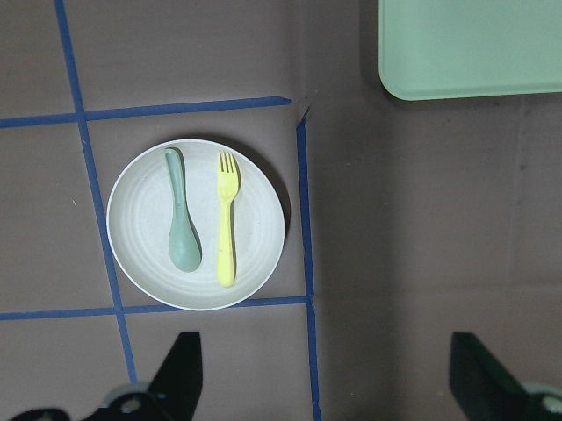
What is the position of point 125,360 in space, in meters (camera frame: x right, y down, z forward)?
(-0.209, 0.197, 0.531)

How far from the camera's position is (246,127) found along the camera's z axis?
17.83 inches

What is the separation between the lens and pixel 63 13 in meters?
0.423

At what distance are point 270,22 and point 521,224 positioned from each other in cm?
36.5

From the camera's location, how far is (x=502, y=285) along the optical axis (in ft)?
1.627

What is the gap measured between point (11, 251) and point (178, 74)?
0.981 ft

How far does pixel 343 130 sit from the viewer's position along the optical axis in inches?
17.75

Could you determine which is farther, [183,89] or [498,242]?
[498,242]

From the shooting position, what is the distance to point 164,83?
44.1cm

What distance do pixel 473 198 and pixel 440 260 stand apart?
3.23 inches

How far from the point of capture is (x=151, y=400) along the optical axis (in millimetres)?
108

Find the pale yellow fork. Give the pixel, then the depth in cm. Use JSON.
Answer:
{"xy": [226, 230], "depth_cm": 47.2}

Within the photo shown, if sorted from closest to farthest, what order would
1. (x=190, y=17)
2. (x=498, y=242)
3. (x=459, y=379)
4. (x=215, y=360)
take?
1. (x=459, y=379)
2. (x=190, y=17)
3. (x=498, y=242)
4. (x=215, y=360)

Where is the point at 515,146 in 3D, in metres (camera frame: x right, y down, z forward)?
(0.258, -0.071, 0.453)

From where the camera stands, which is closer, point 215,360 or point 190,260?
point 190,260

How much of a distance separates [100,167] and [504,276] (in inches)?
19.55

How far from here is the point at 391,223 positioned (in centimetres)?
47.8

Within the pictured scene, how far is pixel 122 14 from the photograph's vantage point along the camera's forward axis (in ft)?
1.387
